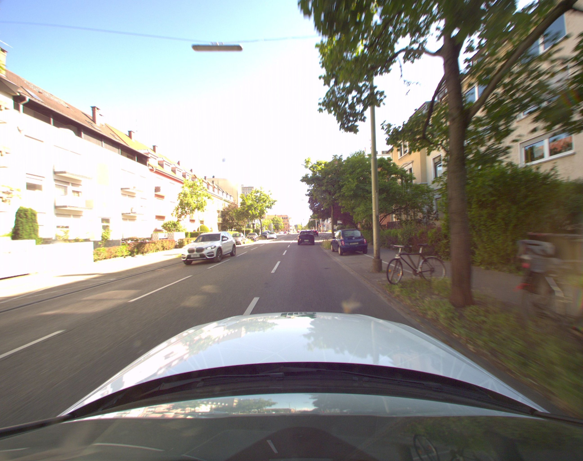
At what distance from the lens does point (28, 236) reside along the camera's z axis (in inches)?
476

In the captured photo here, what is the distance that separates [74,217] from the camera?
19.2 m

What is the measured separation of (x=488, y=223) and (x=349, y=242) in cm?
661

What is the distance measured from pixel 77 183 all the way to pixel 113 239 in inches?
371

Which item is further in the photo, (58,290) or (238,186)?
(238,186)

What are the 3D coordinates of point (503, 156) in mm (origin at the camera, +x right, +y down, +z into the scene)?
(3429, -1177, 3594)

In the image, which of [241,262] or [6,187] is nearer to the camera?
[241,262]

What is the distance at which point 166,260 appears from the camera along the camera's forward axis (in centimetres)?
1357

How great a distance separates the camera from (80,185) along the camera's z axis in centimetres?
1986

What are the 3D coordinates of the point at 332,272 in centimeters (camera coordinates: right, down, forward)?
(132, 156, 788)

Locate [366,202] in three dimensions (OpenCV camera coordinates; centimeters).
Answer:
(539, -197, 1647)

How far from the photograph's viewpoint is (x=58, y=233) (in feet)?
57.9

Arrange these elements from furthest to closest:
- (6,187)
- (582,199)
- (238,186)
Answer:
(238,186), (6,187), (582,199)

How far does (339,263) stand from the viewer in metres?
10.0

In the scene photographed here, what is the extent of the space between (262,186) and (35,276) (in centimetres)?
3832

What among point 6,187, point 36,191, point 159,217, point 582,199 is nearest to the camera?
point 582,199

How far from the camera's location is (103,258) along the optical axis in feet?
44.6

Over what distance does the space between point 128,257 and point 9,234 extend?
21.6ft

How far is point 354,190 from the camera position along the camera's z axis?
16609 mm

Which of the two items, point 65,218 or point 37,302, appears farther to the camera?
point 65,218

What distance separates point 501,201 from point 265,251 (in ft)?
42.6

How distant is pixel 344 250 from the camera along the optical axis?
496 inches

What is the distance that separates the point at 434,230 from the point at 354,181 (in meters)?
7.19
